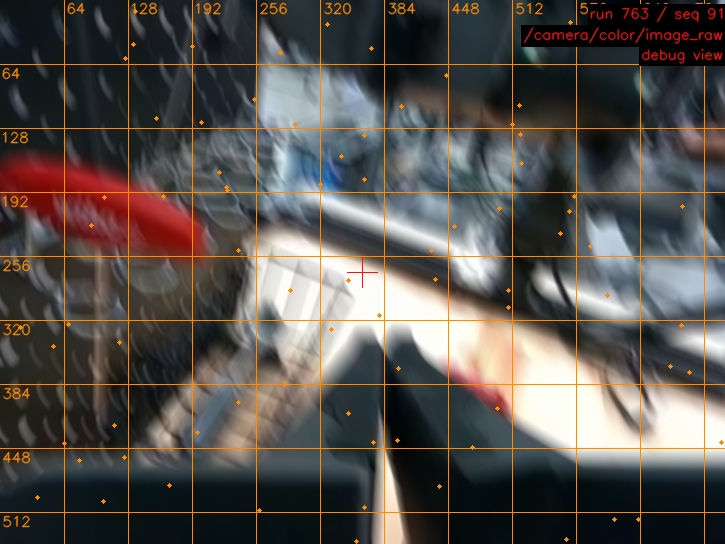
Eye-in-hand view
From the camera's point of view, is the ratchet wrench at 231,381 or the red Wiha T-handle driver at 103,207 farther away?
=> the ratchet wrench
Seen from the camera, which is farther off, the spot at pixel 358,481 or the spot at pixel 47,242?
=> the spot at pixel 47,242
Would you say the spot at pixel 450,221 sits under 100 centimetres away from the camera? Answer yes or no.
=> no
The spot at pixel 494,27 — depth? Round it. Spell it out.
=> fourteen centimetres
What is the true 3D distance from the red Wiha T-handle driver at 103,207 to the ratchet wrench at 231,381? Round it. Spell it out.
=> twenty-eight centimetres
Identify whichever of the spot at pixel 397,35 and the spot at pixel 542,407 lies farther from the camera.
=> the spot at pixel 542,407
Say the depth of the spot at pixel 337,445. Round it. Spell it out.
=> six centimetres
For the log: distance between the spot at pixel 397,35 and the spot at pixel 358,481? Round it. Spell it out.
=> seventeen centimetres
